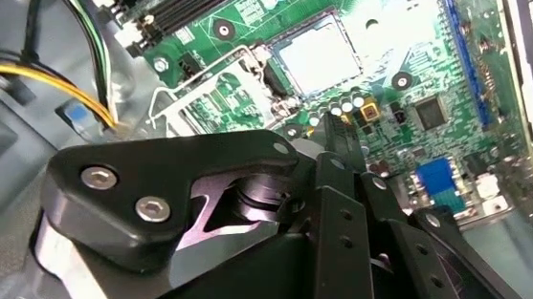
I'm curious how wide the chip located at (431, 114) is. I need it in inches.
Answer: 0.6in or so.
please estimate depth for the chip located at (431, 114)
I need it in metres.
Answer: Close to 0.236m.
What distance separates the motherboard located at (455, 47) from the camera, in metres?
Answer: Estimated at 0.212m.
